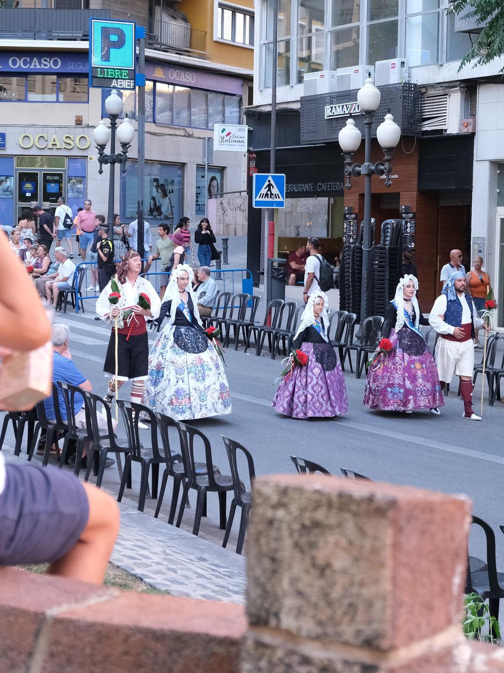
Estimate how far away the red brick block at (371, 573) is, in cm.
196.3
